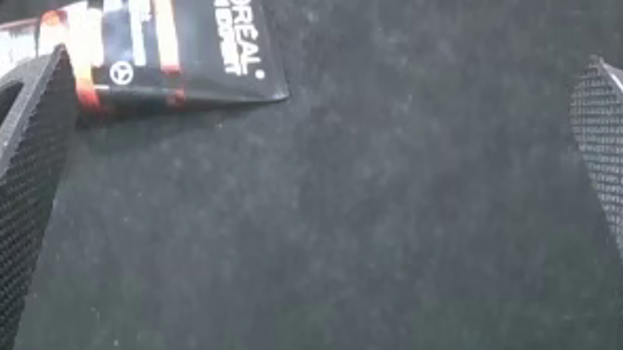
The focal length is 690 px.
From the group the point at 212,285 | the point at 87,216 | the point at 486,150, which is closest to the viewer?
the point at 486,150

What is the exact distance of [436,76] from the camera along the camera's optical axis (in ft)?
0.92

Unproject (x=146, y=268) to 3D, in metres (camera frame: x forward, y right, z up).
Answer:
(0.299, -0.072, -0.040)

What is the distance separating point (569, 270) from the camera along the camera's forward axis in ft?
0.81

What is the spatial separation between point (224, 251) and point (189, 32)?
9.7 cm

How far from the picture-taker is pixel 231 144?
30.1 cm

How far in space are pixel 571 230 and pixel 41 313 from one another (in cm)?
22.6

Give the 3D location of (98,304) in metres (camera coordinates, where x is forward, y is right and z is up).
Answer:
(0.302, -0.094, -0.057)

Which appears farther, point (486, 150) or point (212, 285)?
point (212, 285)

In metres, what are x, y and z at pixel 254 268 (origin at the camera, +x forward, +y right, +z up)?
(0.284, -0.024, -0.038)

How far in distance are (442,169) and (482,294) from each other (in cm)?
4.8

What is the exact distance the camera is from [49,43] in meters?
0.29

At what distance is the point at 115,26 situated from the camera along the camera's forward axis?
0.969 feet

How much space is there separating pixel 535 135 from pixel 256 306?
4.98 inches

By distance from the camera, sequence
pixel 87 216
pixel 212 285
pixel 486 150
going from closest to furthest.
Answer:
pixel 486 150
pixel 212 285
pixel 87 216

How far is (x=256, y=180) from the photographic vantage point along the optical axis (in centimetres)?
29.3

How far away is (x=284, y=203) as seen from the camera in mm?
287

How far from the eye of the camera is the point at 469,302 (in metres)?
0.26

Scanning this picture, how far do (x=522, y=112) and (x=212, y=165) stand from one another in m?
0.13

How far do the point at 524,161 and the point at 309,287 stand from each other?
0.312ft

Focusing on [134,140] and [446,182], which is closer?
[446,182]

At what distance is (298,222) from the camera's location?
0.928ft
